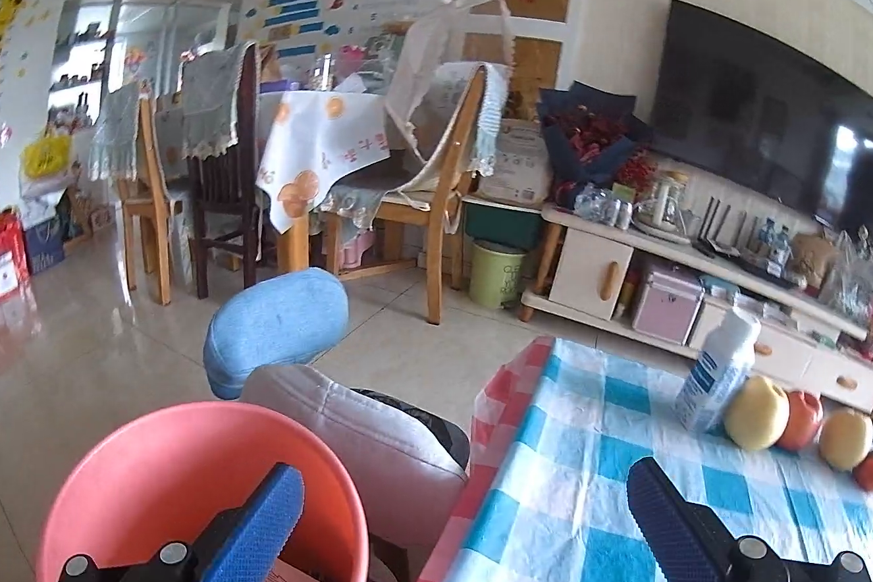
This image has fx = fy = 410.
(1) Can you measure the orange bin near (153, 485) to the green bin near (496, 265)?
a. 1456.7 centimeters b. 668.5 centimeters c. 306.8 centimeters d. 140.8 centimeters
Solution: d.
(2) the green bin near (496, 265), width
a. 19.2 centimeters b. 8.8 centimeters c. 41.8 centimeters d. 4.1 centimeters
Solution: a.
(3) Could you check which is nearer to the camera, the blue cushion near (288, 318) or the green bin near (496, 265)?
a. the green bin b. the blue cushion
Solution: b.
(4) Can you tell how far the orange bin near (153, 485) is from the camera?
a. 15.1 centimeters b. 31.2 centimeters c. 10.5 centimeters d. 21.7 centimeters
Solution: d.
